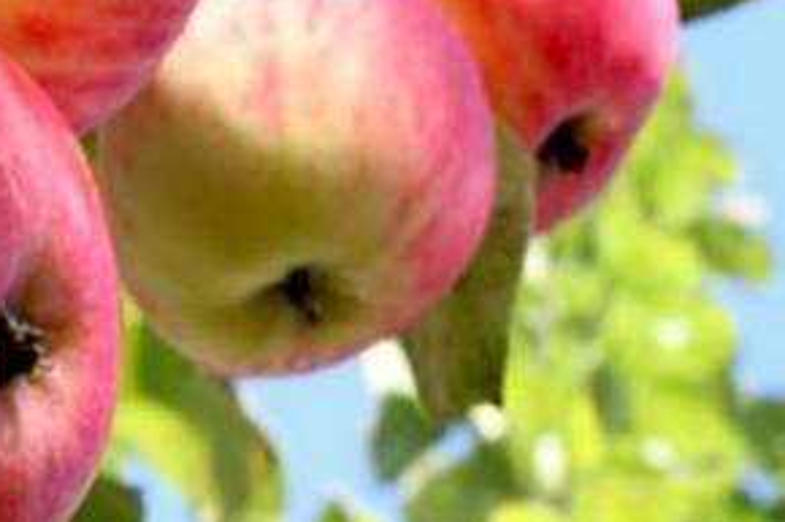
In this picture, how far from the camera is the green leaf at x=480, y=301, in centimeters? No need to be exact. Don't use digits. Sixty-three centimetres
